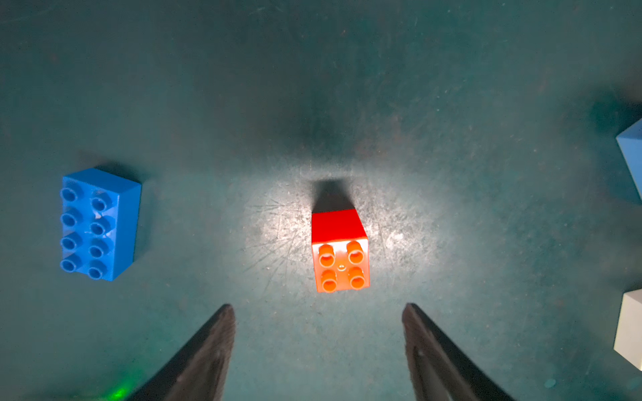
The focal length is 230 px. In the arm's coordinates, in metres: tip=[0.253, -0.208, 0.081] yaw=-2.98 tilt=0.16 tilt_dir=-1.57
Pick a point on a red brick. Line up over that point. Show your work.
Red brick: at (339, 255)
Spot straight below the gripper: (317, 271)
Offset right in the picture ≈ 0.012 m
Offset up in the picture ≈ 0.009 m
Picture right, in the arm's axes = (cos(yaw), sin(yaw)) = (cos(-2.98), sin(-2.98)) = (-0.987, -0.161)
Picture up, in the arm's axes = (-sin(yaw), cos(yaw)) = (0.161, -0.987)
Move = offset right * picture right + offset up * picture up = 0.012 * (-0.987, -0.161) + 0.009 * (0.161, -0.987) = (-0.010, -0.011) m
Goal = tip + move = (0.253, -0.208) + (-0.010, -0.011) = (0.243, -0.219) m
Distance to move = sqrt((-0.010)^2 + (-0.011)^2) = 0.015 m
Already lined up (within 0.02 m)? 0.015 < 0.02, so yes
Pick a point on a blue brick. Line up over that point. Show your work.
Blue brick: at (98, 225)
Spot straight below the gripper: (317, 271)
Offset right in the picture ≈ -0.137 m
Offset up in the picture ≈ 0.018 m
Picture right, in the arm's axes = (cos(yaw), sin(yaw)) = (cos(-2.98), sin(-2.98)) = (-0.987, -0.161)
Picture up, in the arm's axes = (-sin(yaw), cos(yaw)) = (0.161, -0.987)
Move = offset right * picture right + offset up * picture up = -0.137 * (-0.987, -0.161) + 0.018 * (0.161, -0.987) = (0.138, 0.004) m
Goal = tip + move = (0.253, -0.208) + (0.138, 0.004) = (0.391, -0.204) m
Distance to move = sqrt(0.138^2 + 0.004^2) = 0.138 m
Already lined up (within 0.02 m)? 0.138 >= 0.02, so no
